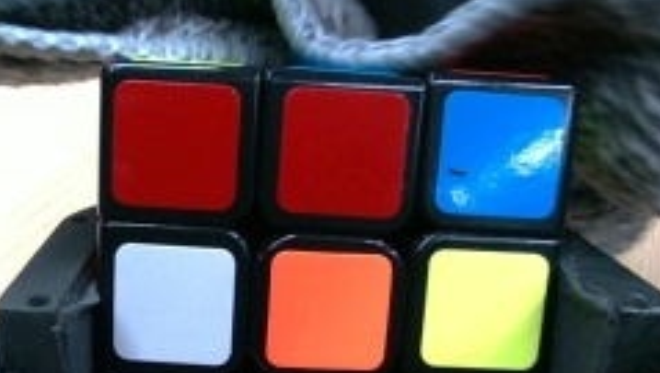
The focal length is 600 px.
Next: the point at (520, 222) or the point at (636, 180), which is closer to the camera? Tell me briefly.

The point at (520, 222) is closer.

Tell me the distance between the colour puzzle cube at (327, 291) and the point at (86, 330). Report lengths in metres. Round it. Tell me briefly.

Around 0.03 metres.

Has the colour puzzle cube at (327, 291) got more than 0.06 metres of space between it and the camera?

yes

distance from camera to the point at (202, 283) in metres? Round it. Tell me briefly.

It's roughly 0.08 metres from the lens.

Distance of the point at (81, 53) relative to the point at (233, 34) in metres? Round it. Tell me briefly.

Somewhere around 0.02 metres.

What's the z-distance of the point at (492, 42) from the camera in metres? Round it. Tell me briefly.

Maybe 0.10 metres.

